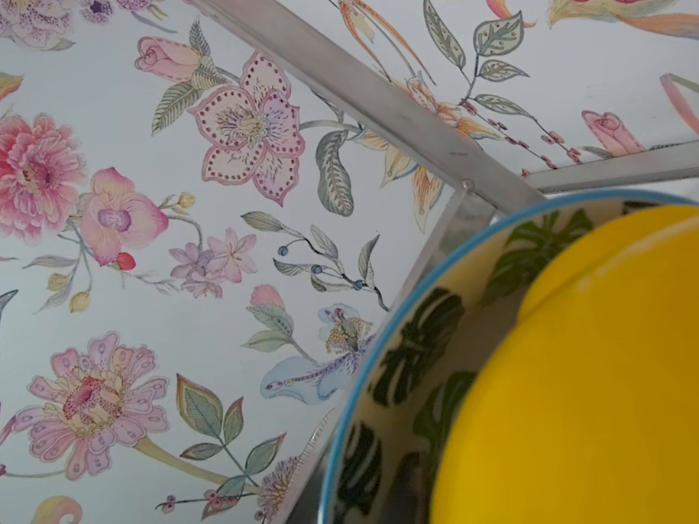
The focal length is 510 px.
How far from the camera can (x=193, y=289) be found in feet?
2.24

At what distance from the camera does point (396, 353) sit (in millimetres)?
101

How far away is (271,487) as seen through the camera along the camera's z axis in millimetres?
709

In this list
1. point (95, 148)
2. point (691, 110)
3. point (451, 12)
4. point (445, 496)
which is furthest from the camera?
point (95, 148)

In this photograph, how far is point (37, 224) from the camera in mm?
662

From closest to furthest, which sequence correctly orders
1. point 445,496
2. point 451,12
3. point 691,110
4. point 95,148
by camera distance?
1. point 445,496
2. point 691,110
3. point 451,12
4. point 95,148

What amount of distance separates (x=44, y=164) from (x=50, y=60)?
4.48 inches

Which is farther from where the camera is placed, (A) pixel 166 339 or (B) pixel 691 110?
(A) pixel 166 339

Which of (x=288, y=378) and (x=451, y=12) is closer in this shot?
(x=451, y=12)

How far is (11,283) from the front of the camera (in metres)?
0.67

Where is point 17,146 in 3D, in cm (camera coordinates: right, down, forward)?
(-36.9, -13.0, 65.3)

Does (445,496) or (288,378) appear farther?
(288,378)

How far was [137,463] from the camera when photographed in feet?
2.28

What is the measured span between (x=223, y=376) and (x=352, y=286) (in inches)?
7.26

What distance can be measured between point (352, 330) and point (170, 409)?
0.23 meters

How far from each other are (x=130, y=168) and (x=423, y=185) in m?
0.36

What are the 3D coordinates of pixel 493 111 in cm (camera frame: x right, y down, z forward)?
(15.5, -15.1, 51.5)

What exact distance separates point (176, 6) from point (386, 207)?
35.0 cm

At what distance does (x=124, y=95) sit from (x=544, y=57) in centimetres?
50.6

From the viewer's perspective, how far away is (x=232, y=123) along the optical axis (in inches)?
26.26

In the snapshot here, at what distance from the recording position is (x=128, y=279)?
0.68 m

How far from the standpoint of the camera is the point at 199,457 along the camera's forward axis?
69.9 cm

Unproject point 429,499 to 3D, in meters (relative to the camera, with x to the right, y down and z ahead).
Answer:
(0.014, 0.035, 0.087)
